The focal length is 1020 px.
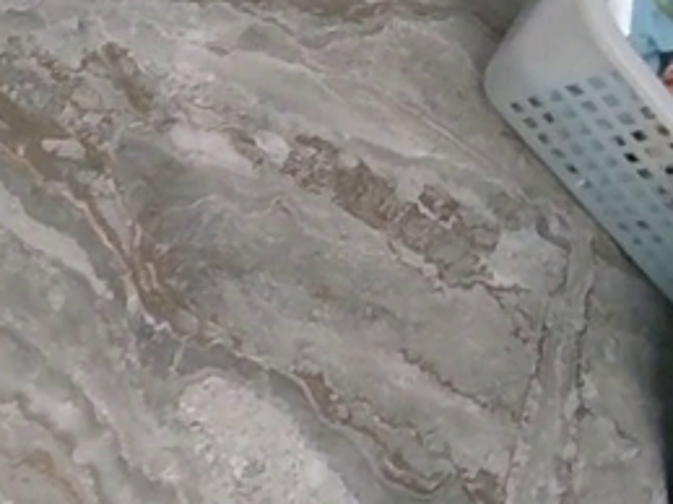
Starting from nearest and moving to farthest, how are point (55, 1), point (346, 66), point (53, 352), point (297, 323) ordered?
point (53, 352), point (55, 1), point (297, 323), point (346, 66)

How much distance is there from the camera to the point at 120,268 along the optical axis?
0.372 m

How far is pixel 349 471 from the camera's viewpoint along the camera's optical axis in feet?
1.347

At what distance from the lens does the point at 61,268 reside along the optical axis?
35.9cm

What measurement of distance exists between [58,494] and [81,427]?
0.080ft

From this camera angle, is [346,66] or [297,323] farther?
[346,66]

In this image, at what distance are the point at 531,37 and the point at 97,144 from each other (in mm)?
200

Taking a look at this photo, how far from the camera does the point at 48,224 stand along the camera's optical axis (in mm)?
359

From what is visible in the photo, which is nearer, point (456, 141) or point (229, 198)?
point (229, 198)

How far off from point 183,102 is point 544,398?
0.719 ft

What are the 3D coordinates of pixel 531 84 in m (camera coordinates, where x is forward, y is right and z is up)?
(0.472, 0.088, 0.076)

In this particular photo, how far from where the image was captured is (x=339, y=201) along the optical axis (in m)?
0.442

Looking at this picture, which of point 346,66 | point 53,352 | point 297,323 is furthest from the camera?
point 346,66

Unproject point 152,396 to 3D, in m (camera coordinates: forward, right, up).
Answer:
(0.368, -0.067, -0.053)

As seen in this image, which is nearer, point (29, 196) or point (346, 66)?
point (29, 196)

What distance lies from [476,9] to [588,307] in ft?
0.530

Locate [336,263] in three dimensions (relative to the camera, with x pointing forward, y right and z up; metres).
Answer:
(0.433, -0.001, -0.005)

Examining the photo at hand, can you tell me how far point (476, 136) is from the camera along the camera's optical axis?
50.3 cm

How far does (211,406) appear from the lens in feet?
1.250

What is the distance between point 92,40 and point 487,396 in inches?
9.10

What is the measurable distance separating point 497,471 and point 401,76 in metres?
0.186

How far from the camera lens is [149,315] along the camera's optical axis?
375 millimetres

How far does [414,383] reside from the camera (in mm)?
441
